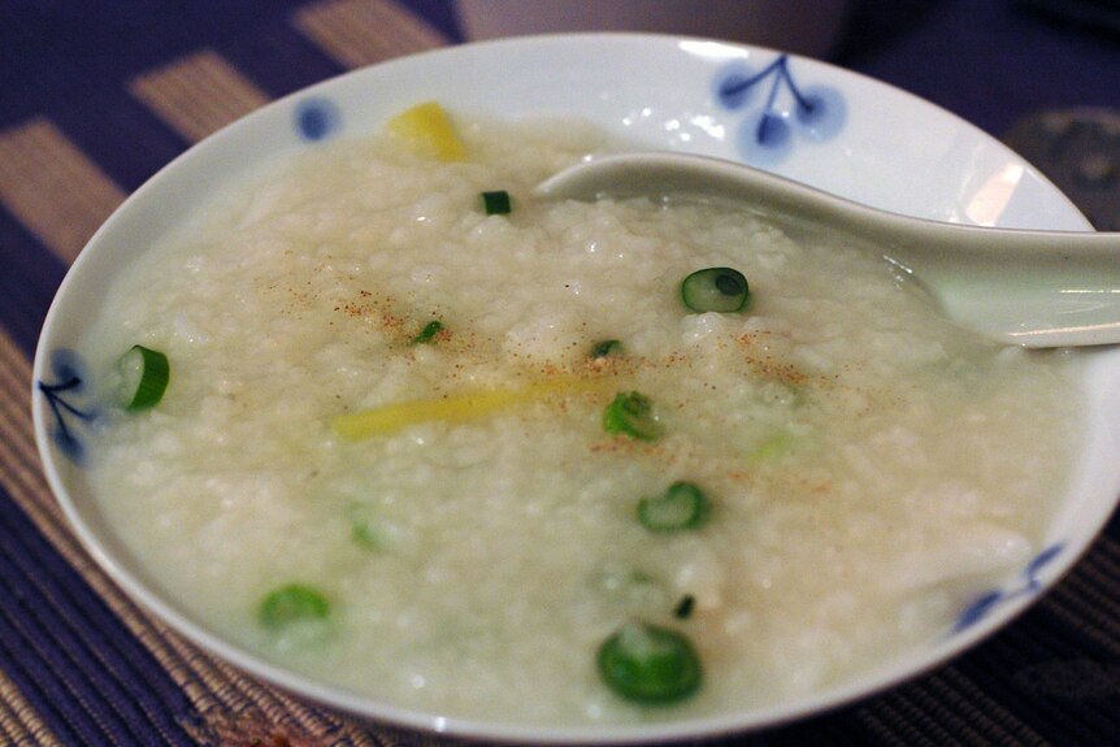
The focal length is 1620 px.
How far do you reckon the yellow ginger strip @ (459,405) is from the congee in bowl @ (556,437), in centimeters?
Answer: 1.5 centimeters
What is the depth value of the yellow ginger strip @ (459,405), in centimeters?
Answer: That's 23.3 centimeters.
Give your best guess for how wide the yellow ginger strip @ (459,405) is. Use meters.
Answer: Looks like 0.004 meters.
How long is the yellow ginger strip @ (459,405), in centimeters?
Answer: It comes to about 4.0 centimeters.
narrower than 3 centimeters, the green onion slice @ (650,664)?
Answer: yep
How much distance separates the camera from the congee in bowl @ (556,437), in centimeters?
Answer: 22.9 centimeters.
